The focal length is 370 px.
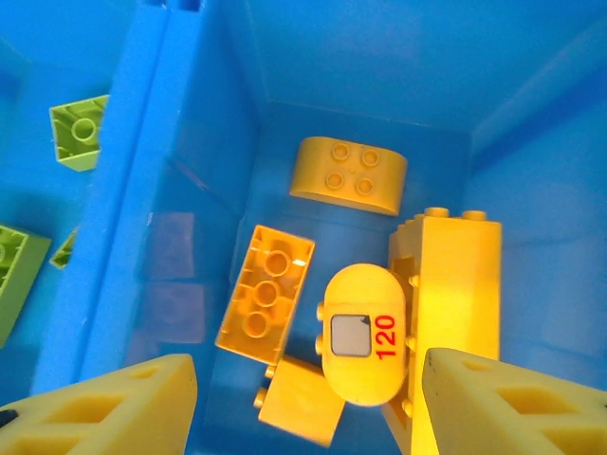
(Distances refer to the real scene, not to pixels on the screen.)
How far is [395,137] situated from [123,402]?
0.630 feet

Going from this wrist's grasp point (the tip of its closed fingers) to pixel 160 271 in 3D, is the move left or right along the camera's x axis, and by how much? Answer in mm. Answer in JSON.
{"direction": "left", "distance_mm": 47}

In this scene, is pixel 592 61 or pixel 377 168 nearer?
pixel 592 61

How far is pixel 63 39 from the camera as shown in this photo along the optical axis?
193 millimetres

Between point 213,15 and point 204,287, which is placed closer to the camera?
point 213,15

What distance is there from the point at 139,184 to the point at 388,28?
111mm

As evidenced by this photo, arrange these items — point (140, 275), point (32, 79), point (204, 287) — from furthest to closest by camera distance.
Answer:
point (32, 79), point (204, 287), point (140, 275)

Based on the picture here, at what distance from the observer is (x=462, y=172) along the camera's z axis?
0.214 m

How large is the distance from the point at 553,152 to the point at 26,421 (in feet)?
0.553

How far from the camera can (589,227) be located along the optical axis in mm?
114

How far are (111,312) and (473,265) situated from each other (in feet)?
0.418

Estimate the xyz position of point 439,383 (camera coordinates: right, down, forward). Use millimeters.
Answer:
(30, 35, 83)

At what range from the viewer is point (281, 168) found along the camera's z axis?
0.216m

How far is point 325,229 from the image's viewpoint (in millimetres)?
211

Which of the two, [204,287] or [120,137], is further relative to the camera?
[204,287]

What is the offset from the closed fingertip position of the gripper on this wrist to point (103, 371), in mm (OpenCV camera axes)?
(-55, 3, 6)

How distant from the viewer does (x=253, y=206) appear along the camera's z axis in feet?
0.698

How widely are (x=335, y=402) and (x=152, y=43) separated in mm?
172

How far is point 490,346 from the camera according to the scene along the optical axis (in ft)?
0.461

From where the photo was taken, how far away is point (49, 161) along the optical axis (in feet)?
0.718

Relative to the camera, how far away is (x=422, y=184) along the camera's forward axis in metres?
0.213

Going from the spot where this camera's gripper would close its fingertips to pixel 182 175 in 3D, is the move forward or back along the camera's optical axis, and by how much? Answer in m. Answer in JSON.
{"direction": "forward", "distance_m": 0.027}

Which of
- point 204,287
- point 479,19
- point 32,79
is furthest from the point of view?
point 32,79

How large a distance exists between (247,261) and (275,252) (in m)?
0.015

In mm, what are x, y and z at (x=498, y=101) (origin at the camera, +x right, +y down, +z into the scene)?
(93, -61, 177)

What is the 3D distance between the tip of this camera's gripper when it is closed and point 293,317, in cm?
10.2

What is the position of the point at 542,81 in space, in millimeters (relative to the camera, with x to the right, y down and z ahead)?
(96, -60, 149)
